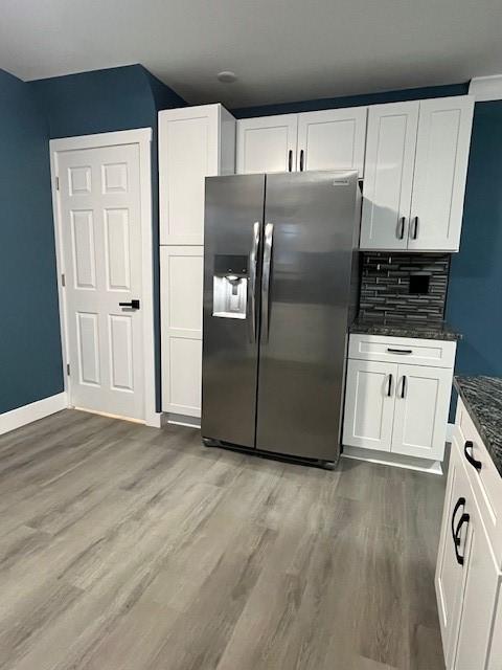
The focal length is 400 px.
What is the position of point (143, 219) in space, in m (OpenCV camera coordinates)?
(-0.81, -0.88, 3.00)

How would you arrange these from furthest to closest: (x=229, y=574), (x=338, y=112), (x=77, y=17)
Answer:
(x=338, y=112) → (x=77, y=17) → (x=229, y=574)

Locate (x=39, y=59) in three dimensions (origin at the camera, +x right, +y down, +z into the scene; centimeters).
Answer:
(-143, -186, 267)

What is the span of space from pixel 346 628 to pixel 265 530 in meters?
0.61

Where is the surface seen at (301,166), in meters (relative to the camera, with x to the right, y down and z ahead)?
(0.37, -1.21, 2.85)

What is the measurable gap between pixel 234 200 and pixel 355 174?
758mm

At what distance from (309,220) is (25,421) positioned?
2.70 metres

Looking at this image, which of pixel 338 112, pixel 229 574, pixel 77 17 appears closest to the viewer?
pixel 229 574

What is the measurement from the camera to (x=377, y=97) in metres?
2.99

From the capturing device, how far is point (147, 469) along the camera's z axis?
2.57m

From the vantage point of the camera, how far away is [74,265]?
3346mm

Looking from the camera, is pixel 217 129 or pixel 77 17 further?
pixel 217 129

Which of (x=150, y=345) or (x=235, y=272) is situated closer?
(x=235, y=272)

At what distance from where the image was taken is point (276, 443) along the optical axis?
8.74 ft

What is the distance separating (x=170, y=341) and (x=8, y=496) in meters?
1.44

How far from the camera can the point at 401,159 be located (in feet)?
8.66

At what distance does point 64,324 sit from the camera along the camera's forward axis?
11.4 ft

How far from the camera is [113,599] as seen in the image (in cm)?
157

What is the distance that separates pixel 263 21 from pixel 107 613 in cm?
292

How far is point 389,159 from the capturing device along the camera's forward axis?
2.66 m

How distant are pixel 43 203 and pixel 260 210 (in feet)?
6.26

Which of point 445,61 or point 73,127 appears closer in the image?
point 445,61

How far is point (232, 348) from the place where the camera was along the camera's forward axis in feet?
8.82
